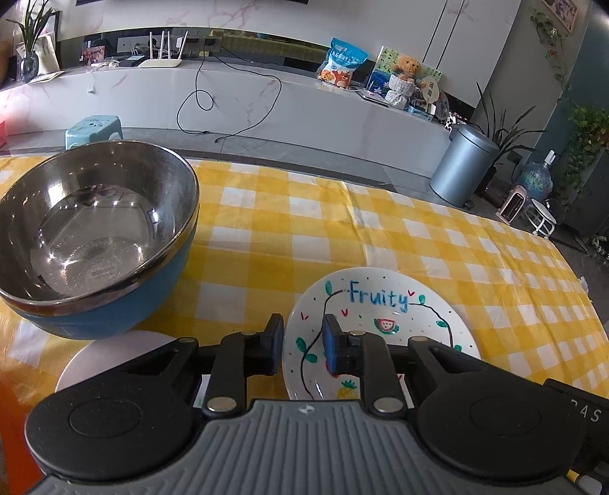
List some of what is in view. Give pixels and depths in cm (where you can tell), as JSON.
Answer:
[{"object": "plain pale disc", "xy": [107, 362]}, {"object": "yellow checked tablecloth", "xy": [381, 229], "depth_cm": 26.4}, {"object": "steel-lined blue bowl", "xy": [91, 244]}]

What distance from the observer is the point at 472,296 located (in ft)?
0.768

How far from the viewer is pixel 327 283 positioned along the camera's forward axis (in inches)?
7.06

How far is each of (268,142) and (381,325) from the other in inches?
46.70

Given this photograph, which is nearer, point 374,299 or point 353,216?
point 374,299

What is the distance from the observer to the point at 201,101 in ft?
3.382

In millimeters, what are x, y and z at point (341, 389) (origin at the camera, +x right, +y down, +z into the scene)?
(20, 73, 140)

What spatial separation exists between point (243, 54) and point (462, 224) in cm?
132.4

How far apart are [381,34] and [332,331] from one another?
150.2 centimetres

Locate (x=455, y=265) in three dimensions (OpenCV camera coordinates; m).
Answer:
(0.152, 0.011, 0.260)

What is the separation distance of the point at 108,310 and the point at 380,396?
0.092 metres

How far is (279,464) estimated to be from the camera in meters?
0.042

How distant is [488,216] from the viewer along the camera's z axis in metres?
1.360

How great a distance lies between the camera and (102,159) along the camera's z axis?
5.42 inches

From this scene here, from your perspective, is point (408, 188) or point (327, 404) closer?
point (327, 404)

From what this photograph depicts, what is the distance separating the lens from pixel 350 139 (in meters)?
1.248

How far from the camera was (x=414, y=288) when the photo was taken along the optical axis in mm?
195

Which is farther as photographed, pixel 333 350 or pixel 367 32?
pixel 367 32
